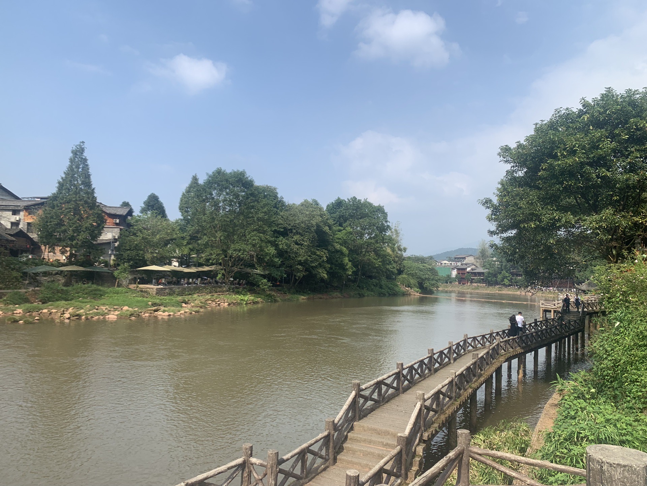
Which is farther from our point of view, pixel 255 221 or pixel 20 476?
pixel 255 221

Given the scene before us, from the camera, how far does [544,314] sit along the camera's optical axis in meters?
33.6

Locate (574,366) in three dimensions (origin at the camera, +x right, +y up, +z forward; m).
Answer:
(16.34, -8.00, 25.59)

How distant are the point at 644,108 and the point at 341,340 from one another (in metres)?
21.7

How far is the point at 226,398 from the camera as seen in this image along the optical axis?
16.0 meters

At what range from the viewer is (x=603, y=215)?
58.2ft

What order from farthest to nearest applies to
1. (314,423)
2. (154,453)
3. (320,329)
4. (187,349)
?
(320,329) > (187,349) > (314,423) > (154,453)

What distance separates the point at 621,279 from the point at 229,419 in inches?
570

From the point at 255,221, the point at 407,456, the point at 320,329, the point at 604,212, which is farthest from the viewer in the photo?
the point at 255,221

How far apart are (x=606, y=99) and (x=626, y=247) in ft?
25.3

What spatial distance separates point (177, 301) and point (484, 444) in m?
34.2

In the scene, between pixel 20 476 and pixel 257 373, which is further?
pixel 257 373

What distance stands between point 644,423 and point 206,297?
39.8 metres

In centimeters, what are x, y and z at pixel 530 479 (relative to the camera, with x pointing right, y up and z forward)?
(293, -335, 557)

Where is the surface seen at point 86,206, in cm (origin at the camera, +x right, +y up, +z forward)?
(-2479, 382, 4103)

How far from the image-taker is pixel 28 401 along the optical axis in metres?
14.7

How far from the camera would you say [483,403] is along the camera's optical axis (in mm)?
17453

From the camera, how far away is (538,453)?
9484 mm

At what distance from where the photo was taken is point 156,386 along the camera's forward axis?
16906 mm

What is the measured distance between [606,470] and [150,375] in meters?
18.9

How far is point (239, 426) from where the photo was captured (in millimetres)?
13359

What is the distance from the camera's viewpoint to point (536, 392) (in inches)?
764

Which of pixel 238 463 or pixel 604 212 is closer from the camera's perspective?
pixel 238 463
